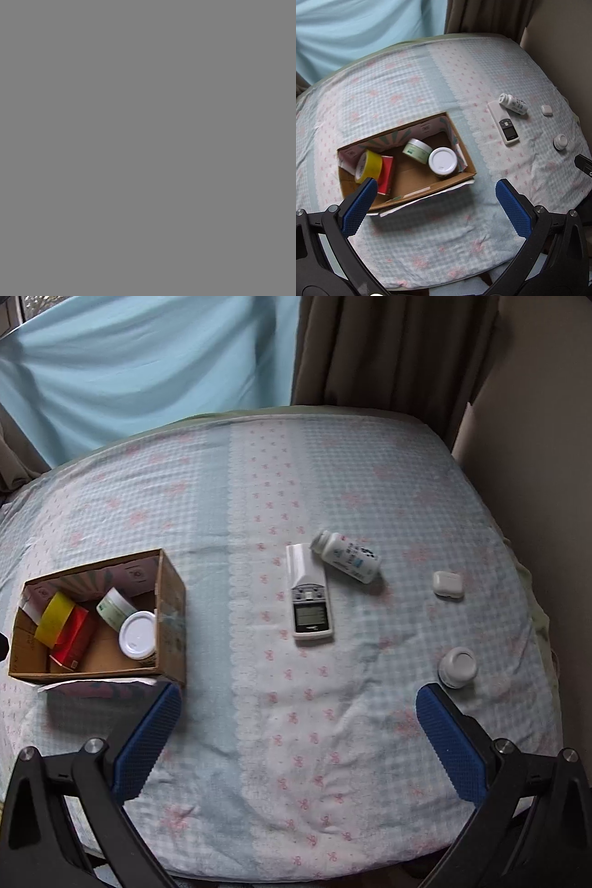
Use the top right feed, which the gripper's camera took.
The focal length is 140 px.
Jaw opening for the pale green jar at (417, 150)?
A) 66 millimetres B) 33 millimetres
A

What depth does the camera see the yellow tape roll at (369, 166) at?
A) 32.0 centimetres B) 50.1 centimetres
A

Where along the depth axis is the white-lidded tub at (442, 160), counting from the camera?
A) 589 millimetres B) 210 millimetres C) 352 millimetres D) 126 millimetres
C

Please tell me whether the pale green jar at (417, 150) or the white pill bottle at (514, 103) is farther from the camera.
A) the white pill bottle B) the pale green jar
A

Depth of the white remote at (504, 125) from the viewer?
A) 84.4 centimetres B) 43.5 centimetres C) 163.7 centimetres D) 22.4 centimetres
B

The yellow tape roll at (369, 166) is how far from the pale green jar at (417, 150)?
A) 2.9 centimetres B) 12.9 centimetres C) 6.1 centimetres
B

